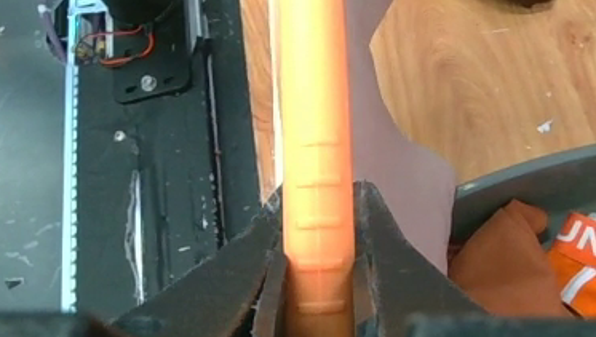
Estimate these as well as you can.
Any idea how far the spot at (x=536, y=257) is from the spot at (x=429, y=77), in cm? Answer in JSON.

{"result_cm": 18.3}

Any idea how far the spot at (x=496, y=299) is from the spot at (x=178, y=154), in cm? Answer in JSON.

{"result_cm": 28.8}

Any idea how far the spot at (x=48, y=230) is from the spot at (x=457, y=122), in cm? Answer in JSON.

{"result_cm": 34.3}

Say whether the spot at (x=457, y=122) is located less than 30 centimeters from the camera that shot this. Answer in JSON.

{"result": false}

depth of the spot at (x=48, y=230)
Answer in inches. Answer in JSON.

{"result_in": 23.1}

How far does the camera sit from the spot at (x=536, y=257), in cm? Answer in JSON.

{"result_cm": 43.2}

